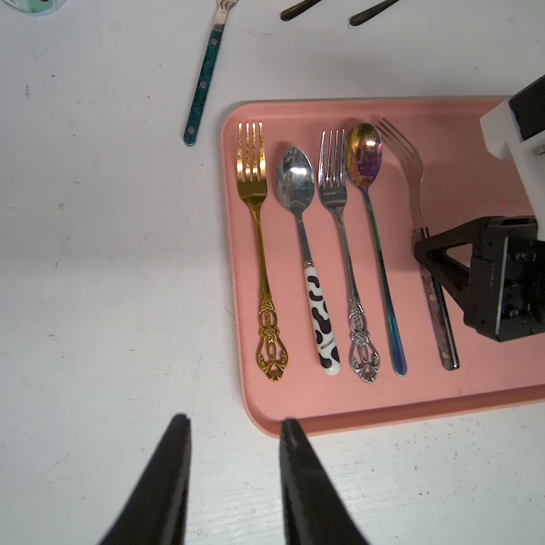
Operator: If the ornate silver fork near 335,194 is pushed straight away from the gold fork near 252,194, which way does the ornate silver fork near 335,194 slide in the image, left or right?
A. right
B. left
Robot: A
Operator: Looking from the camera, on which side of the gold fork near 252,194 would you fail to find the ornate silver fork near 335,194, left or right?
A. right
B. left
Robot: B
Operator: Which side should I shove the pink tray near 514,378 from, left or right, so it slides out of the frame across the closer side edge?
A. left
B. right
Robot: A
Operator: Would the black-and-white handle have a smaller row number than the ornate silver fork near 335,194 in an image array where row 0 is the top?
A. yes
B. no
Robot: B
